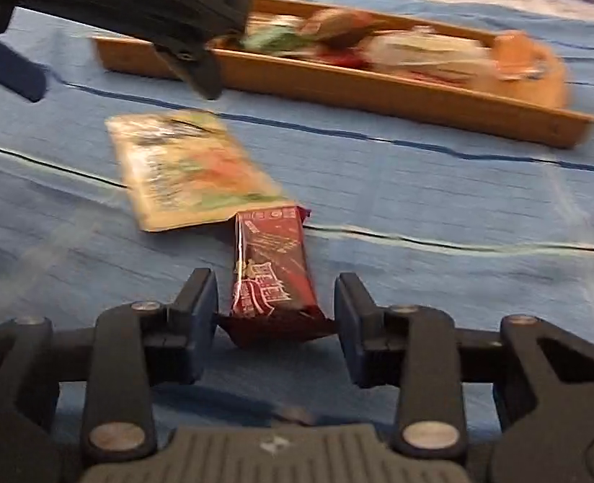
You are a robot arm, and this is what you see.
Q1. Tell me if the spot at (293,8) is nearer to the camera than 40 cm. (yes/no)
A1. no

Q2. As seen in the photo, which lies farther from the camera: the spot at (161,322) or the spot at (257,380)?
A2. the spot at (257,380)

Q3. Next, the distance between the spot at (154,73) and the spot at (134,148). Answer in centimeters.
A3. around 14.1 cm

Q4. What's the z-distance of the spot at (134,148) from the camera? Answer in centimeters.
A4. around 26.2 cm

Q5. Guess how far the spot at (162,8) is from the lens. Answer in centimeters.
A5. around 14.7 cm

Q6. So is the spot at (505,217) further from the camera than 60 cm, would you say? (yes/no)
A6. no

Q7. What is the depth value of the spot at (154,73)? Answer in centimeters.
A7. around 37.8 cm

